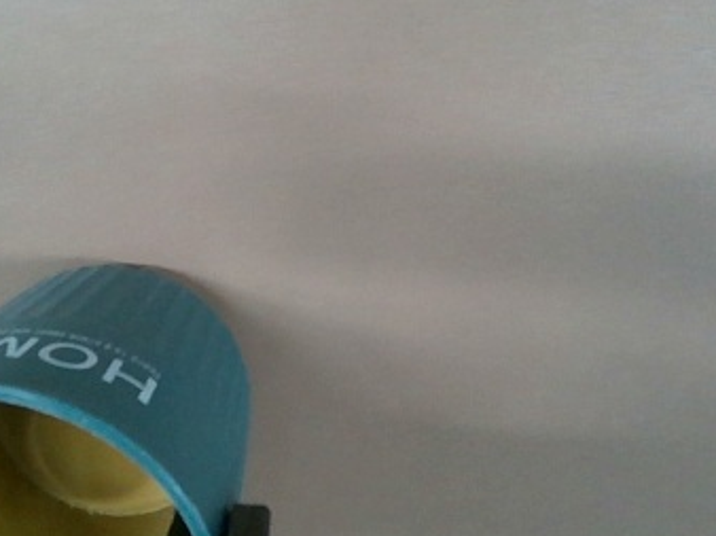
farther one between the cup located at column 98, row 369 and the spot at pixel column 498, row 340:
spot at pixel column 498, row 340
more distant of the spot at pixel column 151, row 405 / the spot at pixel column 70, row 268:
spot at pixel column 70, row 268
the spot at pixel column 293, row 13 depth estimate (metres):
0.21
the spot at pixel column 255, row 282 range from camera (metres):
0.22
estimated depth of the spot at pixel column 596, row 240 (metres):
0.22
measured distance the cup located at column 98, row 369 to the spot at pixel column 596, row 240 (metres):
0.14
